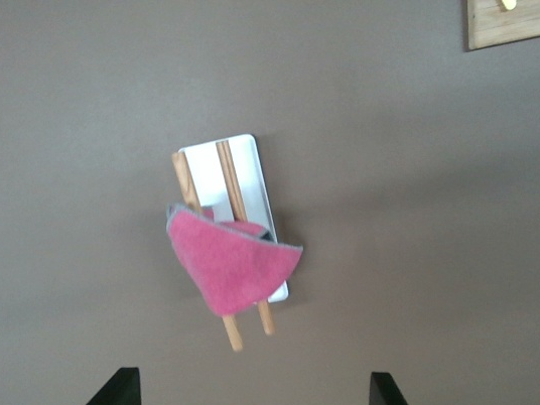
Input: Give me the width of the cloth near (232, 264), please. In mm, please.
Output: 92 mm.
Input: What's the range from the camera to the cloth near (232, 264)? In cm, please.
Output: 42.5 cm.
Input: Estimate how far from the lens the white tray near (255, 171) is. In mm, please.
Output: 525 mm.
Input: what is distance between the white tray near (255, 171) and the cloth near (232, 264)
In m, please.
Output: 0.157 m.
